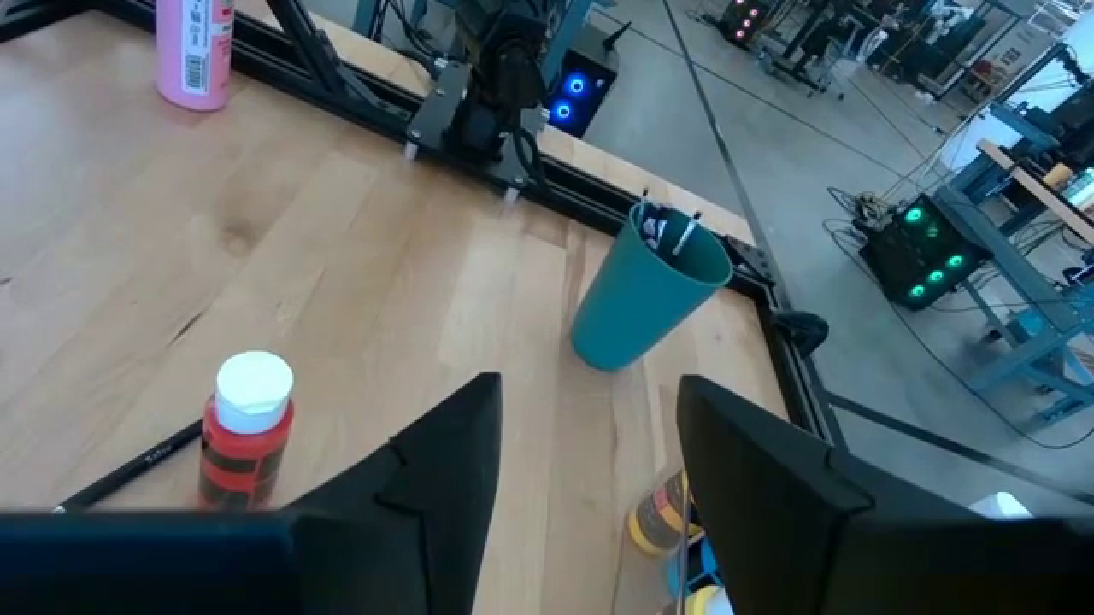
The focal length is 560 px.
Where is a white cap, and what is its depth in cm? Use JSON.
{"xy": [257, 373], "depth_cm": 21.8}
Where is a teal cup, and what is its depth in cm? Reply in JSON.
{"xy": [652, 287], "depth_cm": 38.1}
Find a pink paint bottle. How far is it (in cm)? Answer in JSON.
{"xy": [188, 45], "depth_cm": 41.3}
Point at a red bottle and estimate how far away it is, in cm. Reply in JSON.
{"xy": [248, 407], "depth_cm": 21.1}
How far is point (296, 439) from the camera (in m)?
0.308
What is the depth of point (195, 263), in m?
0.356
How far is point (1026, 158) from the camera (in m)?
3.069
